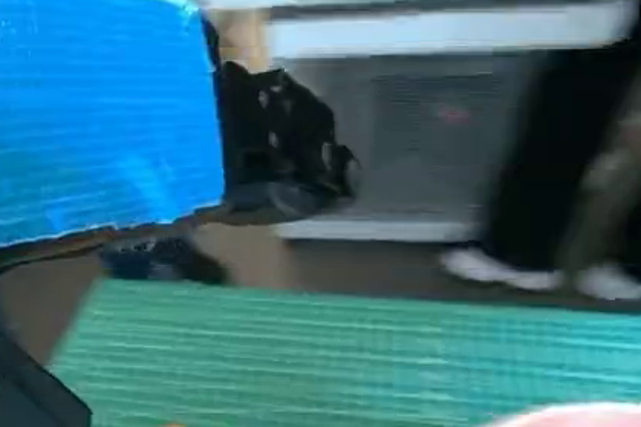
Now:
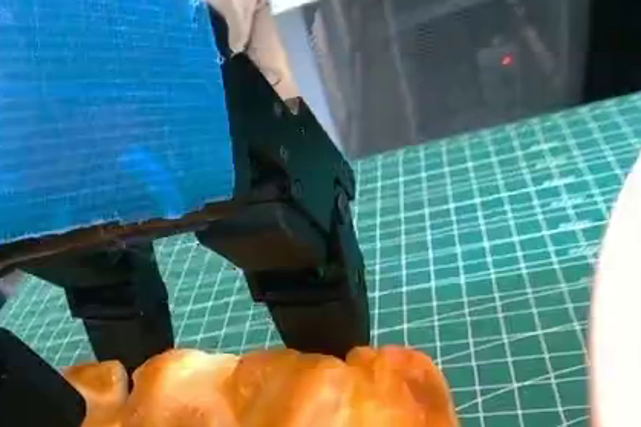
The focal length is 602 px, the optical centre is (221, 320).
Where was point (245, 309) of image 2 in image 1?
[237, 400]
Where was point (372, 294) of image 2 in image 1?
[316, 411]
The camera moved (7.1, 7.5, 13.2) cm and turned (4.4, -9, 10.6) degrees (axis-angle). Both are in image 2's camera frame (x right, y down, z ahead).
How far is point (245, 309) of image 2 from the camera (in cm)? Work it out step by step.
Match in image 1: (237, 400)
Lens distortion: small
With the camera's turn undone = (237, 400) rotated by (-4.4, 9, -10.6) degrees = (353, 436)
Shift in y = 436 - 309 = 127 px
Pixels from centre = 436 - 320 = 116 px
Depth = (focal length * move down - pixels from centre * move ahead) / shift = (602 * 7.5 - 116 * 13.2) / 127 = (4515 - 1531.2) / 127 = 2983.8 / 127 = 23.5 cm
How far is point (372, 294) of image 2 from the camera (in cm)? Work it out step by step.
Match in image 1: (316, 411)
Lens distortion: small
With the camera's turn undone = (316, 411) rotated by (-4.4, 9, -10.6) degrees = (438, 434)
Shift in y = 434 - 294 = 140 px
Pixels from centre = 434 - 320 = 114 px
Depth = (focal length * move down - pixels from centre * move ahead) / shift = (602 * 7.5 - 114 * 13.2) / 140 = (4515 - 1504.8) / 140 = 3010.2 / 140 = 21.5 cm
